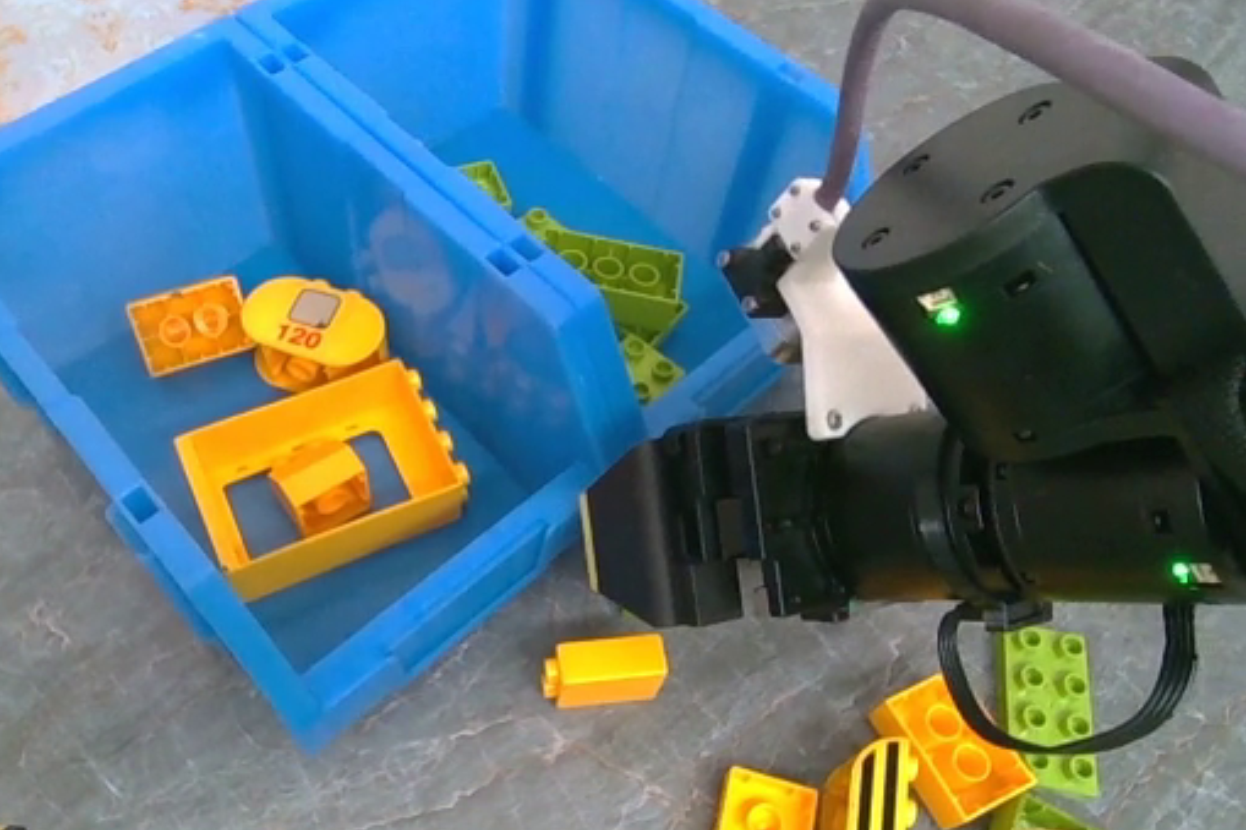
Edge to edge, the small orange brick at [184, 324] spans 33 mm.
In the real world, the longest dimension of the lone orange brick at [605, 669] is about 46 mm.
Of the lone orange brick at [605, 669] and the small orange brick at [184, 324], the one nearer the lens is the lone orange brick.
The object referred to as the small orange brick at [184, 324] is roughly 46 mm long.
